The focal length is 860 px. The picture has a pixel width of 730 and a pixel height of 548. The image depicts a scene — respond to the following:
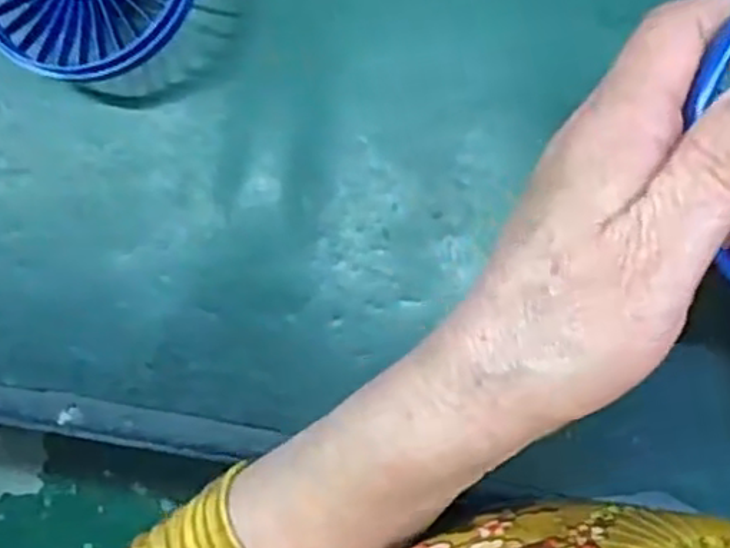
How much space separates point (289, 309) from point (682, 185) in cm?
17.5

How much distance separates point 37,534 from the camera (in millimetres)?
1103

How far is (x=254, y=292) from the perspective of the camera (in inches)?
13.21

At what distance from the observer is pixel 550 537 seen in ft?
0.792

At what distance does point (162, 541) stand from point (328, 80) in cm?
17.9

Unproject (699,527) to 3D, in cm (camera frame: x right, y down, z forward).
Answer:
(10.1, 7.7, 24.7)

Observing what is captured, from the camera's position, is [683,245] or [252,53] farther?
[252,53]

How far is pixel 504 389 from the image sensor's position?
206 millimetres

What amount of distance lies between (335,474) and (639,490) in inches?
4.70

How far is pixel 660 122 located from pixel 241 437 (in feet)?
0.682

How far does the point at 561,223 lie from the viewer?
0.198m

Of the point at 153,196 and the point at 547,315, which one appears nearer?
the point at 547,315

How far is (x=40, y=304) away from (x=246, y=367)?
8.6 cm

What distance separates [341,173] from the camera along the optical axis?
1.093 ft

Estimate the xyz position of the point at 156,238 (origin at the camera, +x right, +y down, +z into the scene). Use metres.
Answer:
(-0.079, -0.013, 0.347)

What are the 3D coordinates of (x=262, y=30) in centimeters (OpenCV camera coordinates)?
(-3.8, -9.4, 35.3)

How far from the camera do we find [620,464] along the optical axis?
0.960ft

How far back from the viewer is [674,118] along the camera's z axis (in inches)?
8.05

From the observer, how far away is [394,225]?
0.328 m

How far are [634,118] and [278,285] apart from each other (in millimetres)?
168

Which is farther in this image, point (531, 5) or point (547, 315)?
point (531, 5)
